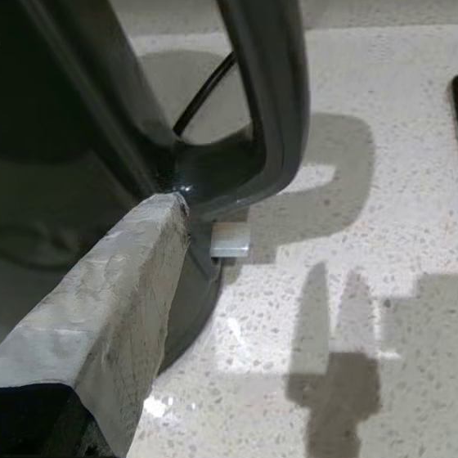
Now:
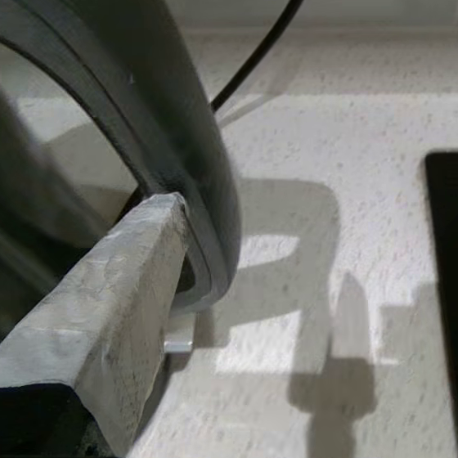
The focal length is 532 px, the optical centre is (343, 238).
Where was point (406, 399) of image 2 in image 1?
[446, 297]
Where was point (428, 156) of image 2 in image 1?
[455, 80]
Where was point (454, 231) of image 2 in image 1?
out of view
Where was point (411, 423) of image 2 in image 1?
[452, 317]
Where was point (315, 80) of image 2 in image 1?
[343, 13]
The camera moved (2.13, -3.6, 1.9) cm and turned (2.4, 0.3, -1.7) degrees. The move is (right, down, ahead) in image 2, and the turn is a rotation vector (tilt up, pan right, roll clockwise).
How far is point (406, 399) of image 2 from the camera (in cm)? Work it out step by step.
In image 1: (446, 297)
Lens distortion: small
Without the rotation = (446, 297) rotated by (-2.4, -0.3, 1.7) degrees = (442, 323)
Shift in y = 323 - 399 = -76 px
Pixels from centre = 323 - 238 = 85 px
Depth = (focal length × move down - pixels from centre × move ahead) / shift = (532 × (-3.6) - 85 × 1.9) / (-76) = (-1915.2 - 161.5) / (-76) = -2076.7 / (-76) = 27.3 cm
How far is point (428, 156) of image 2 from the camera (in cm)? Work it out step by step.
In image 1: (455, 80)
Lens distortion: small
Without the rotation = (455, 80) rotated by (-2.4, -0.3, 1.7) degrees = (455, 107)
Shift in y = 107 - 156 = -49 px
Pixels from centre = 107 - 238 = -131 px
Depth = (focal length × move down - pixels from centre × move ahead) / shift = (532 × (-3.6) - (-131) × 1.9) / (-49) = (-1915.2 - (-248.9)) / (-49) = -1666.3 / (-49) = 34.0 cm
